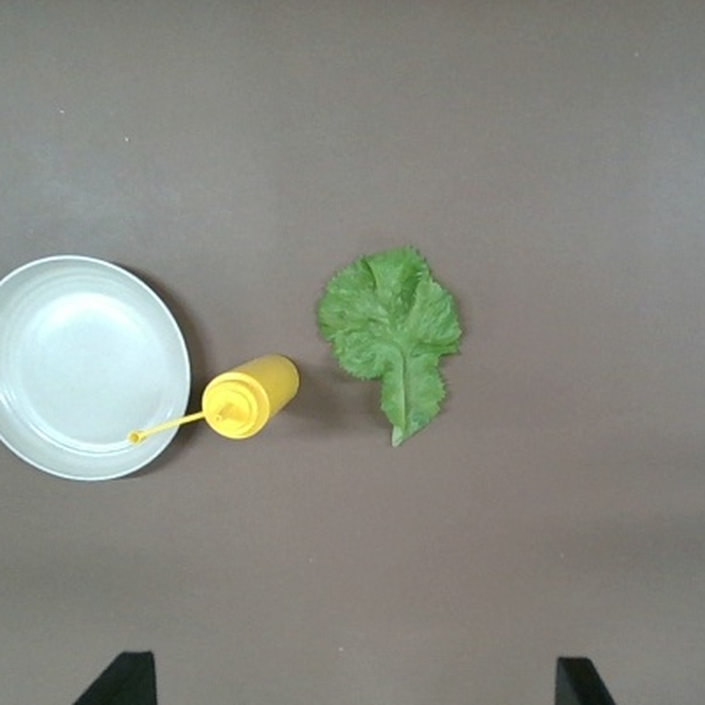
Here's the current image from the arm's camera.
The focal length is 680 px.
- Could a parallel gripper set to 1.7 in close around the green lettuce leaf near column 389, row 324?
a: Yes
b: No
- b: No
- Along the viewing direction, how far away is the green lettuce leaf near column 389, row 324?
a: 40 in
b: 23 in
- b: 23 in
